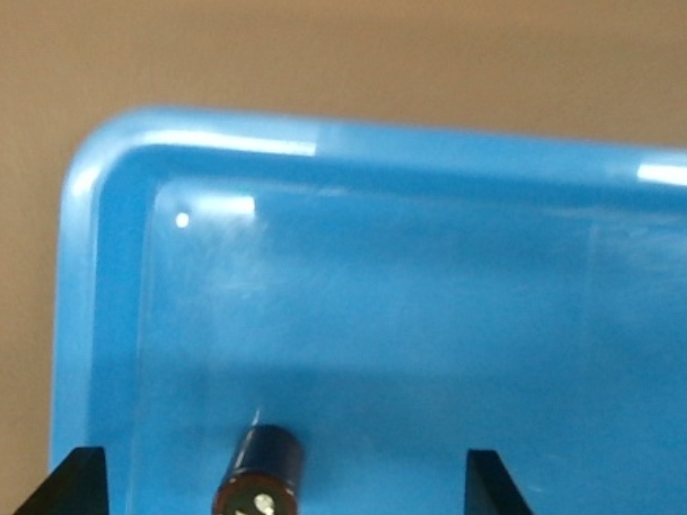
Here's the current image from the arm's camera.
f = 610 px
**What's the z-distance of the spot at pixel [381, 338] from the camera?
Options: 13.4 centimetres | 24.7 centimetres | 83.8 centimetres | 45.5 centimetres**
24.7 centimetres

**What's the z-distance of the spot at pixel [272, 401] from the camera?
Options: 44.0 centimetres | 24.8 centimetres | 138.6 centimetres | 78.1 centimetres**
24.8 centimetres

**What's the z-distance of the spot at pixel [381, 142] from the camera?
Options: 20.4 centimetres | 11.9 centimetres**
20.4 centimetres

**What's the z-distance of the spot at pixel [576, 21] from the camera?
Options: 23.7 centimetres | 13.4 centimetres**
23.7 centimetres

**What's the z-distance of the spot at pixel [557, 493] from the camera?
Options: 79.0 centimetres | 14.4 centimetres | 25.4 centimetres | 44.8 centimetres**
25.4 centimetres

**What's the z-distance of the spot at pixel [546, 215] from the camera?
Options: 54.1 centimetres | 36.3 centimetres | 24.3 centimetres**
24.3 centimetres

